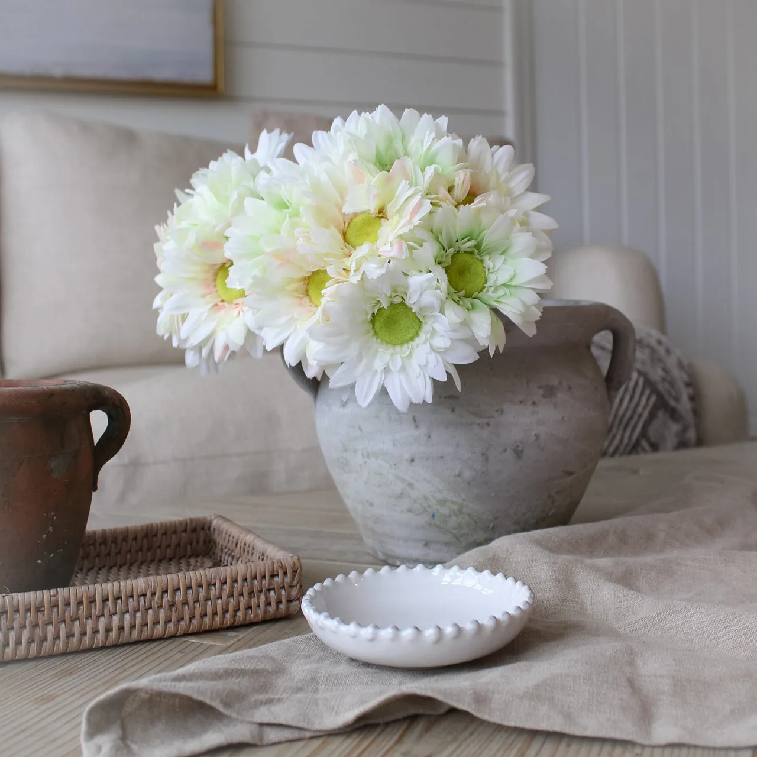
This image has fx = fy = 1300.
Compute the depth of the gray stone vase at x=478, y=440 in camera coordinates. 1.017 m
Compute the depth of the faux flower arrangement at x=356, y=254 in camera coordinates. 0.930 m
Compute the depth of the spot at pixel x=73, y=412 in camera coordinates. 0.920 m
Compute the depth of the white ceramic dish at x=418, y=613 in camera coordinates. 0.890 m
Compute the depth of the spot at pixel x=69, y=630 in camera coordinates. 0.881 m
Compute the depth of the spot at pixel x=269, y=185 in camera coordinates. 0.976 m
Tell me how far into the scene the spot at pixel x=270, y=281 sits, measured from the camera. 0.952 m
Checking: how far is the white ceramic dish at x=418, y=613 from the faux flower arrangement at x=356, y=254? 0.257 m
